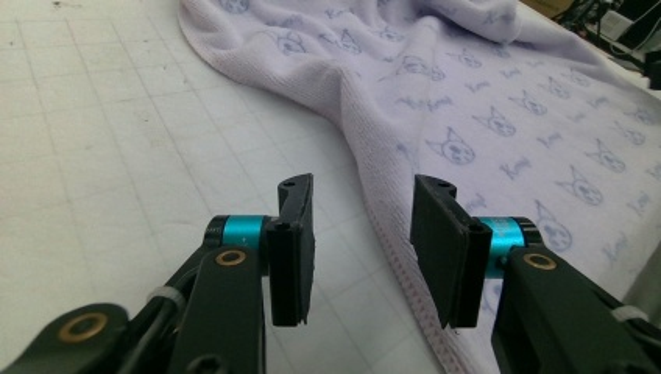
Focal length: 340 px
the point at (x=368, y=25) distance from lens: 27.0 centimetres
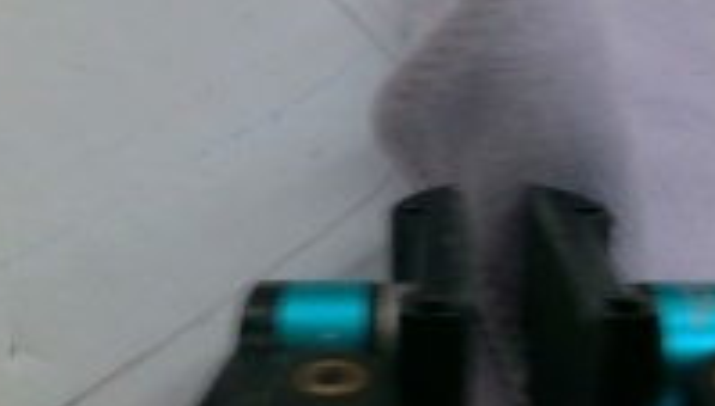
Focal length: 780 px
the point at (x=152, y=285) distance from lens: 11.8 centimetres
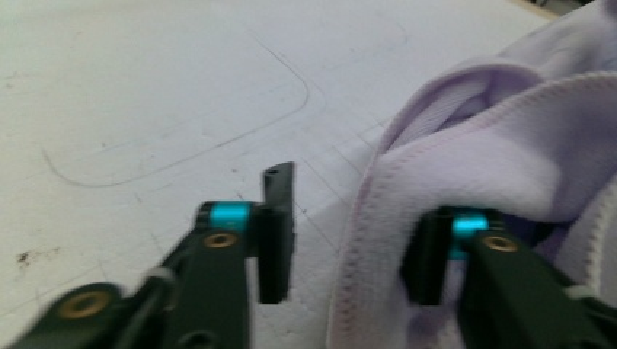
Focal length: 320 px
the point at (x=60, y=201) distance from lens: 13.1 centimetres
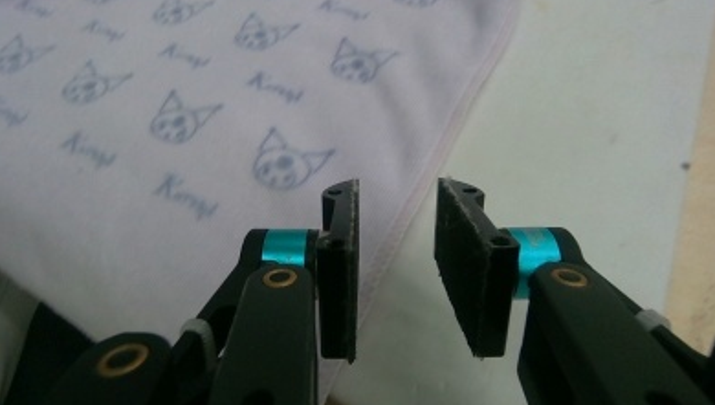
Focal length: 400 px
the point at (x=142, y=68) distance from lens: 18.6 centimetres
